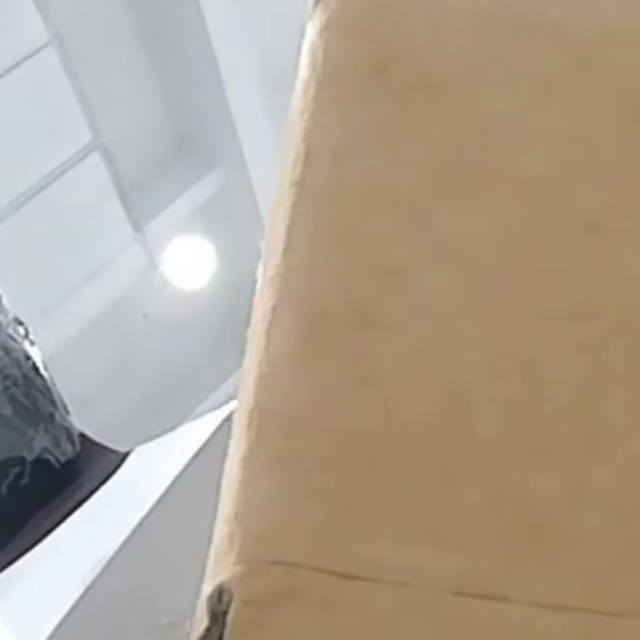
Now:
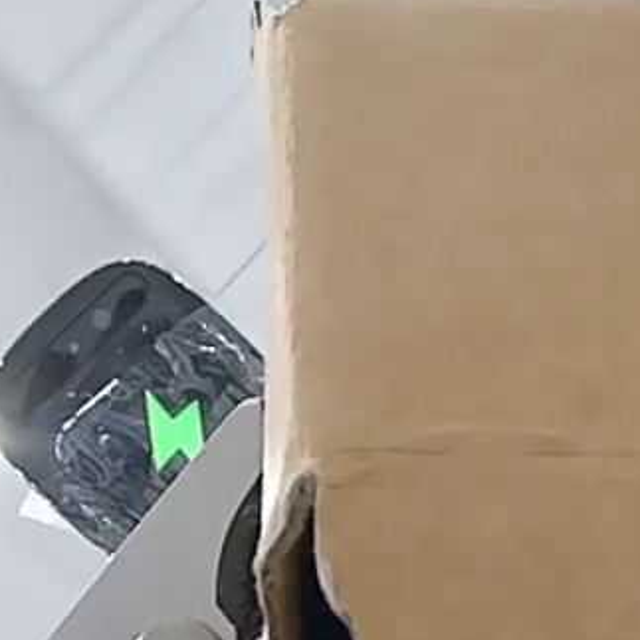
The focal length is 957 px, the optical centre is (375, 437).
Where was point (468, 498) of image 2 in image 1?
moved
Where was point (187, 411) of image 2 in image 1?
out of view
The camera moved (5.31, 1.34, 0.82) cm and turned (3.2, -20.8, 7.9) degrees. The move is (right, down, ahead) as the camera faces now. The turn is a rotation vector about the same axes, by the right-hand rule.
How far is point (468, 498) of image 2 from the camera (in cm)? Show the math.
Match in image 1: it moved, so can't triangulate
Depth ≈ 7.5 cm
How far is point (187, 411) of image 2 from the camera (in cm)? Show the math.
Match in image 1: out of view, so can't triangulate
Depth ≈ 51.8 cm
